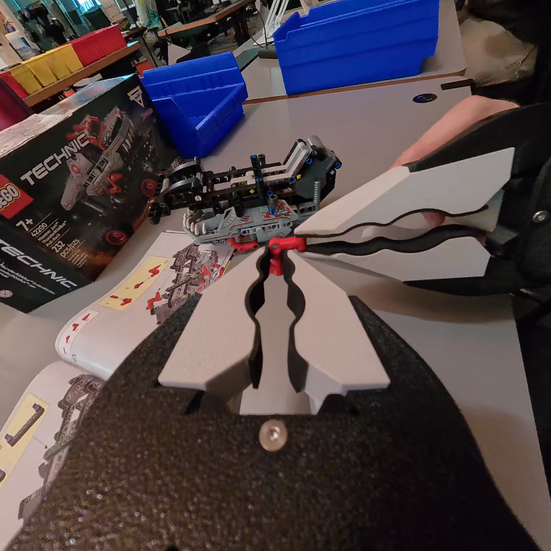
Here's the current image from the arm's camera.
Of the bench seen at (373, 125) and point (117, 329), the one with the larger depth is the bench seen at (373, 125).
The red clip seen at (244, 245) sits 26.3 cm from the camera.
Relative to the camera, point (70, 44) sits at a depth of 137.3 cm.
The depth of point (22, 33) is 145.3 cm.
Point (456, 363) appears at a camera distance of 16.4 cm.
